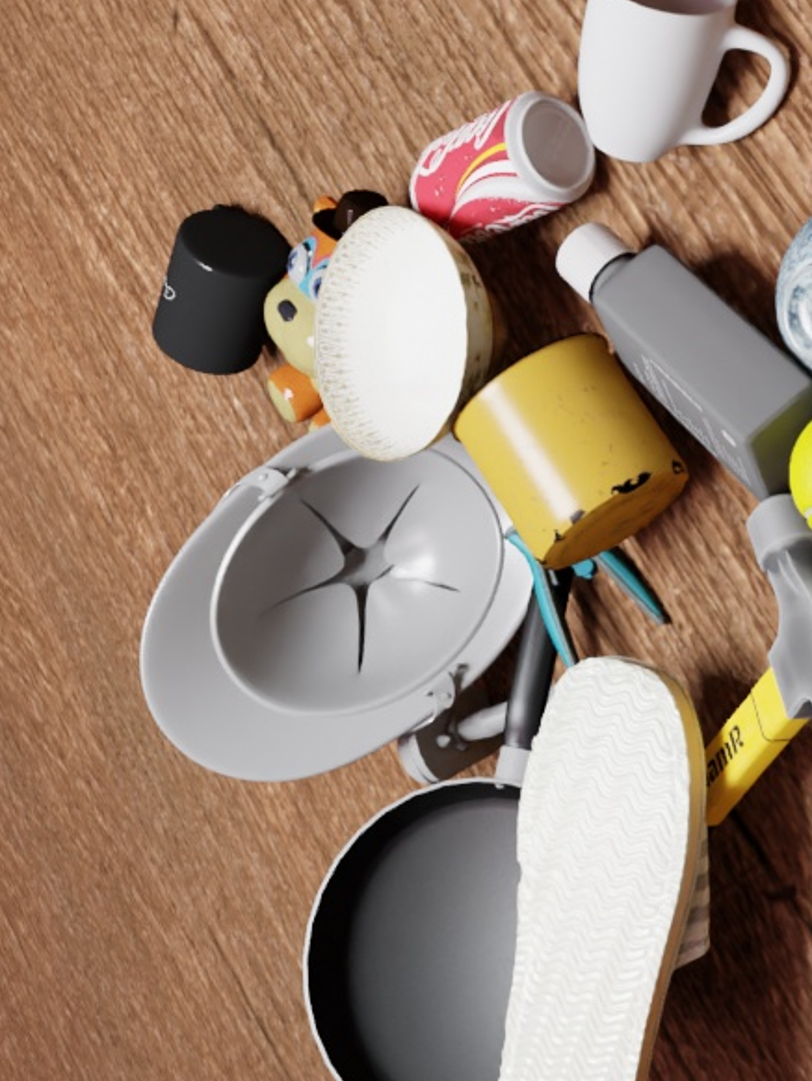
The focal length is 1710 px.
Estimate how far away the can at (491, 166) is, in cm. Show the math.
Edge pixels: (411, 205), (583, 119)
Physical size ~ 10.8 cm
Size in pixels = sqrt((583 - 411)**2 + (205 - 119)**2) = 192 px
Depth = focal length * physical size / size in pixels = 1710 * 10.8 / 192 = 96.2 cm
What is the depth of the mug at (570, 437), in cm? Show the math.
Edge pixels: (513, 363), (629, 538)
Physical size ~ 11.6 cm
Size in pixels = sqrt((629 - 513)**2 + (538 - 363)**2) = 210 px
Depth = focal length * physical size / size in pixels = 1710 * 11.6 / 210 = 94.5 cm
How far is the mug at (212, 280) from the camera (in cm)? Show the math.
Edge pixels: (244, 208), (200, 373)
Physical size ~ 12.0 cm
Size in pixels = sqrt((244 - 200)**2 + (373 - 208)**2) = 171 px
Depth = focal length * physical size / size in pixels = 1710 * 12.0 / 171 = 120.0 cm
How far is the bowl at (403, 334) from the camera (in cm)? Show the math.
Edge pixels: (403, 207), (403, 458)
Physical size ~ 14.5 cm
Size in pixels = 458 - 207 = 251 px
Depth = focal length * physical size / size in pixels = 1710 * 14.5 / 251 = 98.8 cm
